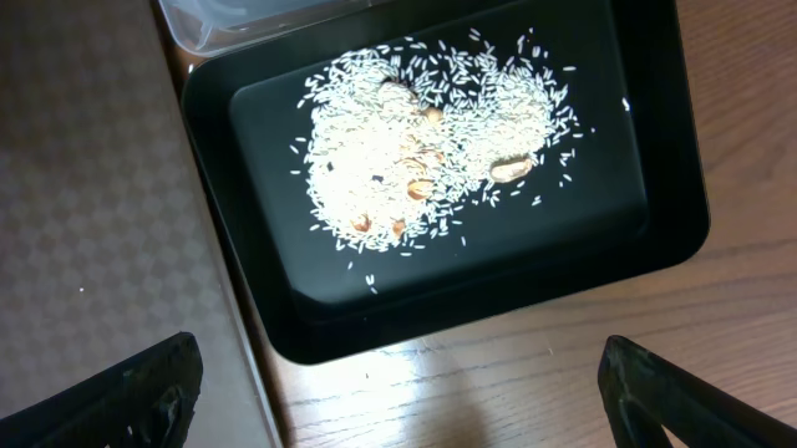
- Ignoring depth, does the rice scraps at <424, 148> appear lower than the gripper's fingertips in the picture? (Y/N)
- N.
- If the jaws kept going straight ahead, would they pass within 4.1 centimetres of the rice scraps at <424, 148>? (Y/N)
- Y.
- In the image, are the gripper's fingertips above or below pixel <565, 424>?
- In the image, the gripper's fingertips are above pixel <565, 424>.
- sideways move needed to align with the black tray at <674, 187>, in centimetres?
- Should be 17.2 centimetres right.
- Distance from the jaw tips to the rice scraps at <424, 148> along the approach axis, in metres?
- 0.184 metres forward.
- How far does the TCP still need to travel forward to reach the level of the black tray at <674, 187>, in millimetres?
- 164 millimetres ahead.
